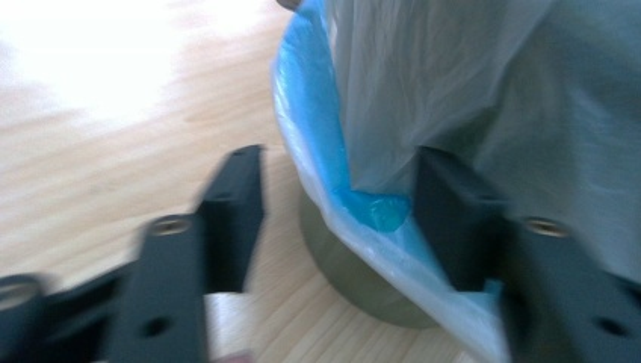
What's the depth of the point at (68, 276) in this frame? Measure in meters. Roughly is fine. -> 0.18 meters.
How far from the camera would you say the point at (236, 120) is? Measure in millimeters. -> 281 millimeters.
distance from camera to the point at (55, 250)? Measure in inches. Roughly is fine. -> 7 inches.
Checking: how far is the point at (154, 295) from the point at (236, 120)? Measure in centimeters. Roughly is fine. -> 24 centimeters.
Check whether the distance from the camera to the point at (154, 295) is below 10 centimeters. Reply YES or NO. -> YES.
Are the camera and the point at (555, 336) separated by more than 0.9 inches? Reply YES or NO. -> YES.
